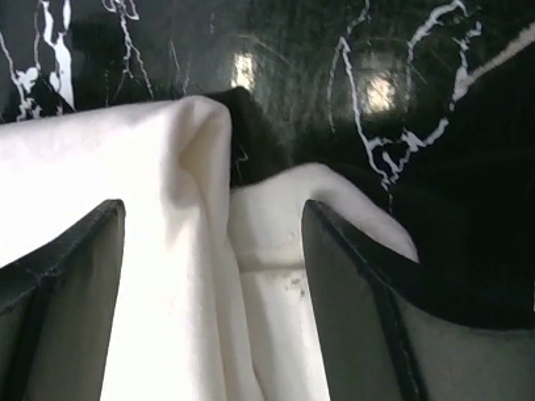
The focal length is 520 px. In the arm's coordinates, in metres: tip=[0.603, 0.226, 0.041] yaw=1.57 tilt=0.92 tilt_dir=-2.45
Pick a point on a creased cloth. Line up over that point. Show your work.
Creased cloth: pixel (214, 367)
Where the gripper would land: (248, 195)
Gap right in the picture ≈ 0.003 m
Gap up in the picture ≈ -0.049 m
Picture right, in the arm's axes = (cos(yaw), sin(yaw)) = (cos(1.57), sin(1.57)) = (0.001, 1.000)
Picture up, in the arm's axes = (-sin(yaw), cos(yaw)) = (-1.000, 0.001)
Move = gap right × picture right + gap up × picture up = 0.003 × (0.001, 1.000) + (-0.049) × (-1.000, 0.001) = (0.049, 0.003) m
Goal = tip + move = (0.603, 0.226) + (0.049, 0.003) = (0.652, 0.229) m
Length of the move = √(0.049² + 0.003²) = 0.049 m
Lined up before moving (within 0.02 m)? 0.049 ≥ 0.02, so no
